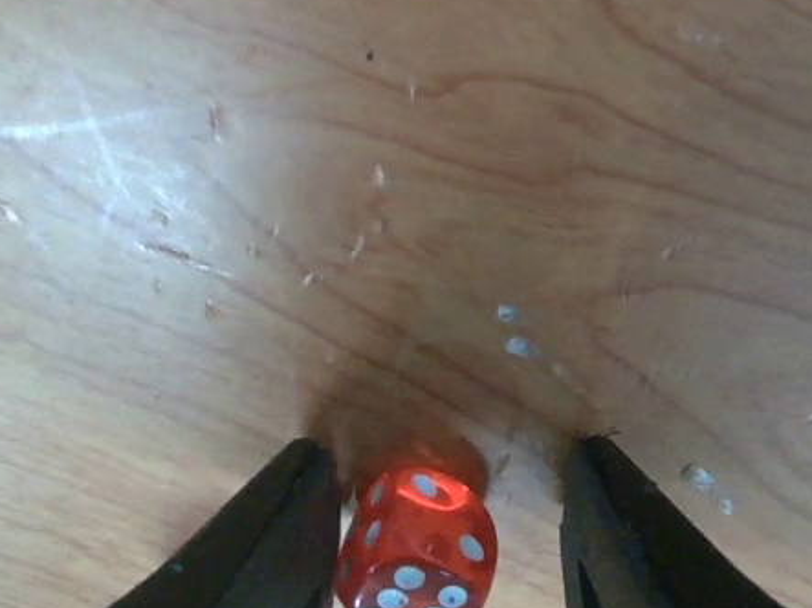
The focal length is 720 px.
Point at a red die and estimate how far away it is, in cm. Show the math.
Location: (416, 561)
Opposite edges: (348, 531), (489, 589)
Size in pixels = sqrt((489 - 348)^2 + (589 - 531)^2) = 152 px
Physical size: about 1.9 cm
Depth = focal length * physical size / size in pixels = 720 * 1.9 / 152 = 9.0 cm
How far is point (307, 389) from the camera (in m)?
0.09
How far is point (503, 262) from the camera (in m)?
0.09
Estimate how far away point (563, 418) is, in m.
0.09
